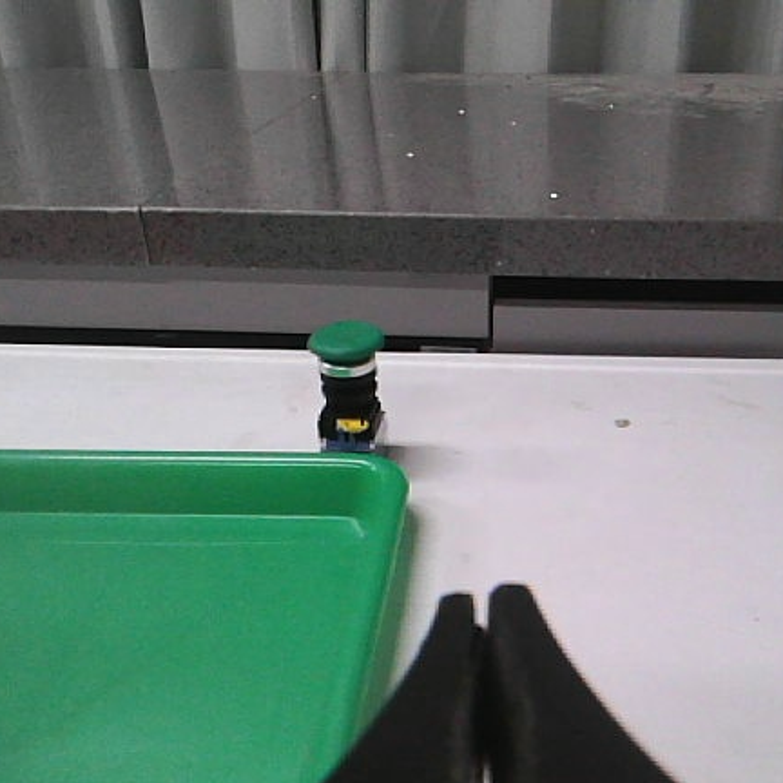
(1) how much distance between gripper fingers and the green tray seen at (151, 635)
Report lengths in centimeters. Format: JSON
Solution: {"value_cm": 29.6}
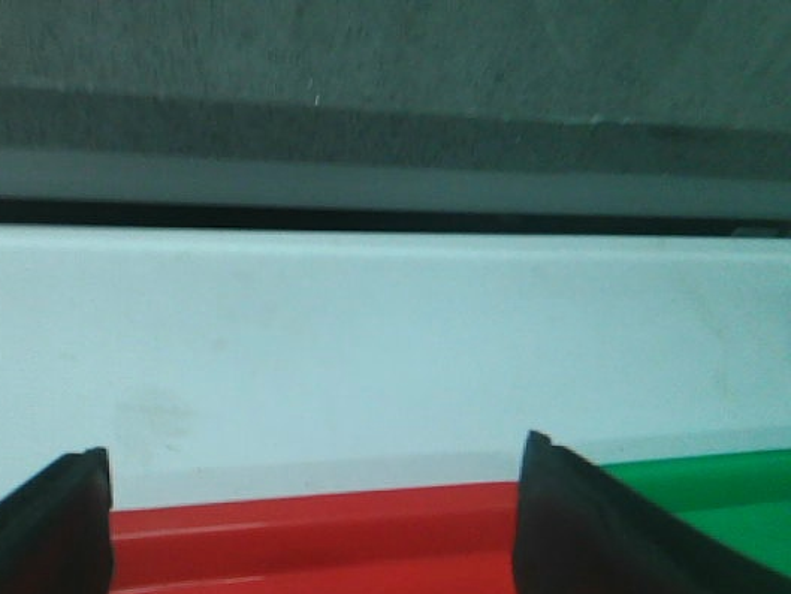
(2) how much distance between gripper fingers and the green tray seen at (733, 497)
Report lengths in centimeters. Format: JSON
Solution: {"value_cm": 36.0}
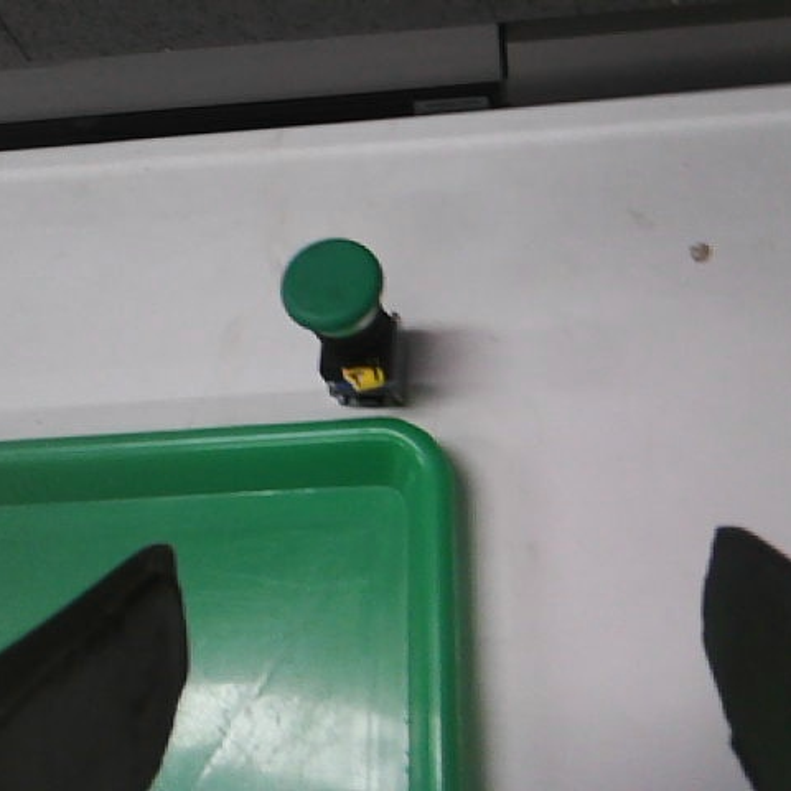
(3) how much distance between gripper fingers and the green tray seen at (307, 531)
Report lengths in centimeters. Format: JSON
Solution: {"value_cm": 22.2}
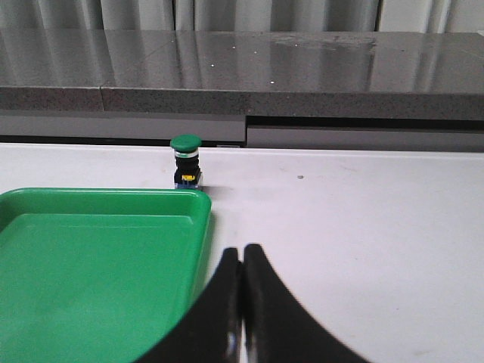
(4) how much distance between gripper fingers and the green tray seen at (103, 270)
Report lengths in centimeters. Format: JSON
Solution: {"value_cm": 29.0}
